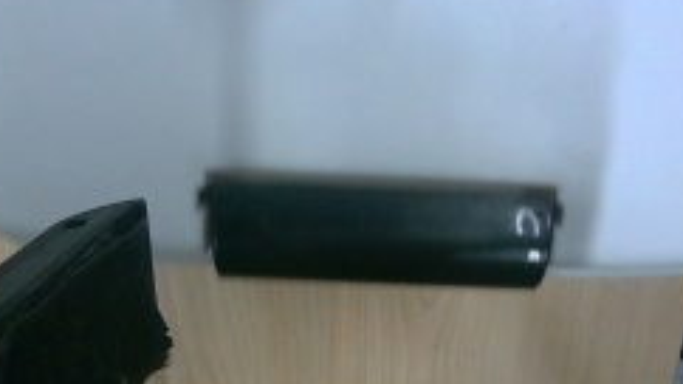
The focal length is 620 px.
[request] width of the black latch more than 10mm?
Options: No | Yes
[reply] Yes
[request] The black latch is the goal: which vertical direction on screen gets the box at pixel [342, 52] there?
Options: up | down
[reply] down
